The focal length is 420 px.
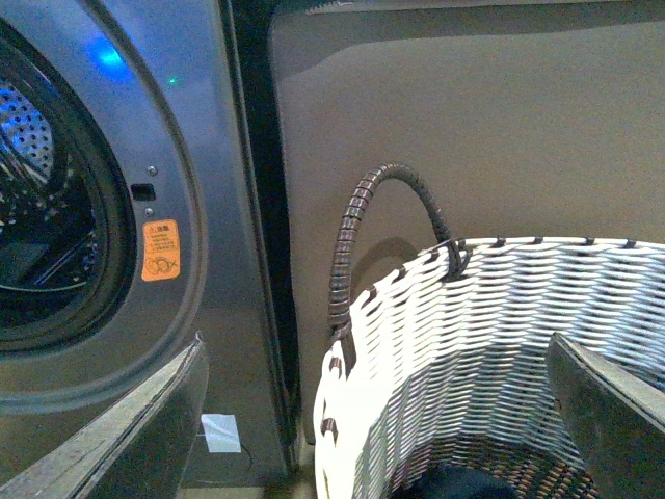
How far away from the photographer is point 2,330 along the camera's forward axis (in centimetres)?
42.1

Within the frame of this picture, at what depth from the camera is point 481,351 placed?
0.394 metres

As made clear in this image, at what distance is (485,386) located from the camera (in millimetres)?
423

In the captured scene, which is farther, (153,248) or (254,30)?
(153,248)

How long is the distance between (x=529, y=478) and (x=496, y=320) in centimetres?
23.0

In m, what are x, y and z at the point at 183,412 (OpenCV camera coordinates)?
(-0.032, 0.033, 0.087)

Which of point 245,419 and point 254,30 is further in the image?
point 245,419

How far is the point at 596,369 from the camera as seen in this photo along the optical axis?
8.4 cm

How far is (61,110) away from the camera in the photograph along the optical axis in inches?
12.33

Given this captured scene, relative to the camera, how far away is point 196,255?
0.370 metres

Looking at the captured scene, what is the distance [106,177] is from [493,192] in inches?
12.81

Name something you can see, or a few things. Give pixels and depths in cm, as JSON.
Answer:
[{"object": "clothes", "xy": [456, 482], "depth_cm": 45.8}, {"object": "dark wrapped handle", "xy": [349, 220], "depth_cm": 23.4}, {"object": "white woven basket", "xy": [499, 343], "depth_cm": 39.1}]

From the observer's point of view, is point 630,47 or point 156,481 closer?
point 156,481

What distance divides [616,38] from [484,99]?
9.8 cm

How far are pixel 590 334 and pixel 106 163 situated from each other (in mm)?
443

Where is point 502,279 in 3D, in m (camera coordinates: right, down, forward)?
(0.143, 0.021, 0.349)

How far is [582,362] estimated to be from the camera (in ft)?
0.289

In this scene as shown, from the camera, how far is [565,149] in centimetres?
33.5
